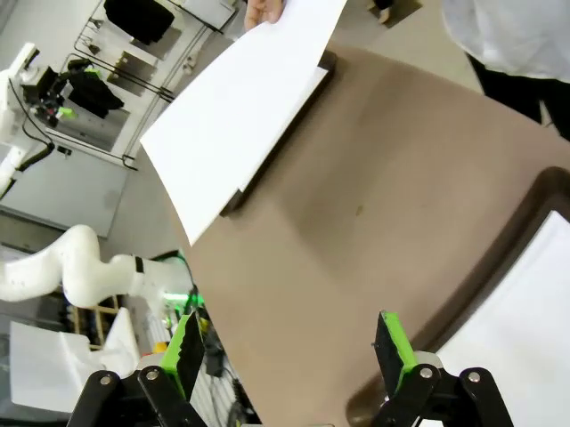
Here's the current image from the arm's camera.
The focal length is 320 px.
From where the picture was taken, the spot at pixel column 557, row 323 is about 23.1 cm away.
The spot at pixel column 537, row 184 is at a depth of 26.4 cm.
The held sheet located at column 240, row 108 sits 31.9 cm from the camera.
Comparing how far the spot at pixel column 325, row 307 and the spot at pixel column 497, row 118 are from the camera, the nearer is the spot at pixel column 497, row 118.
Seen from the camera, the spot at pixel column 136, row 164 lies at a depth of 419.4 cm.
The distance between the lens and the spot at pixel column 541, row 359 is 23.2 cm.
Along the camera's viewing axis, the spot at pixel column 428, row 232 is 37.1 cm out.
